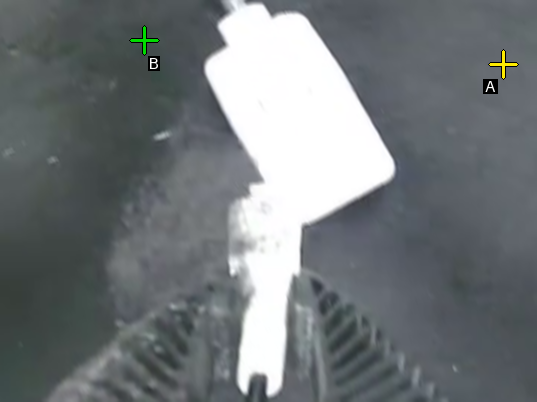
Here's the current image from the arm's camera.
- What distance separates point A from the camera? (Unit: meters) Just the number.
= 0.18
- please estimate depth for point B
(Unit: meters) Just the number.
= 0.19
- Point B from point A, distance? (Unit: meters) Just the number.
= 0.10
